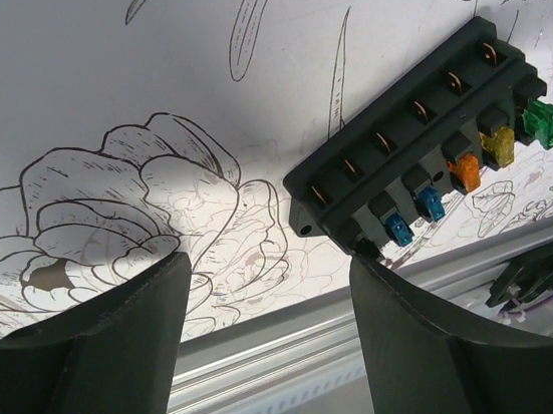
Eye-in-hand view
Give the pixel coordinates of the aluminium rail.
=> (283, 357)
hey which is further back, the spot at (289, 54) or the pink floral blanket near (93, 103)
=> Not in this picture.
